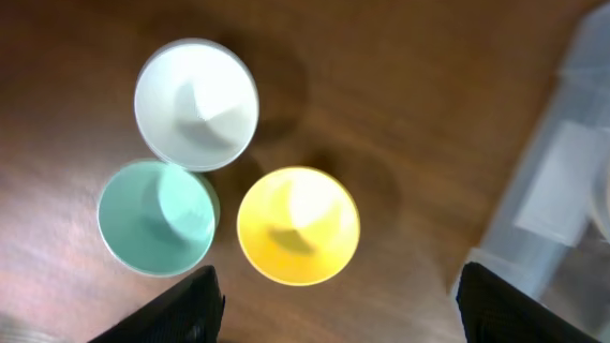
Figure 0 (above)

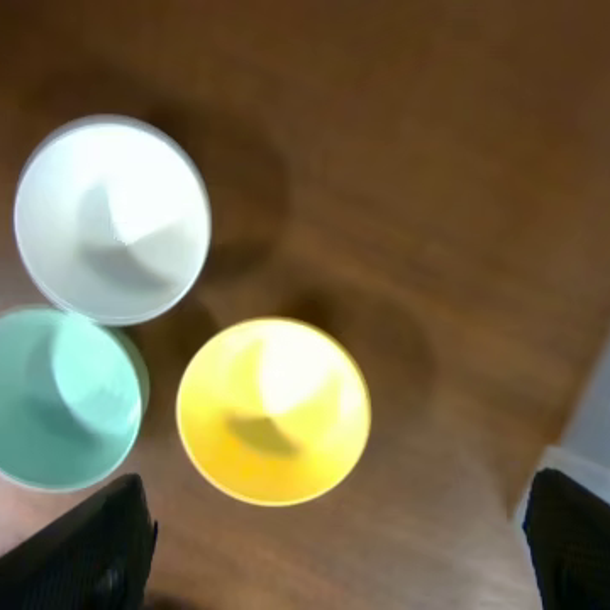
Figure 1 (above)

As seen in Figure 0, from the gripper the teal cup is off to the left.
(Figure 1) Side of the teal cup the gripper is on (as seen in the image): right
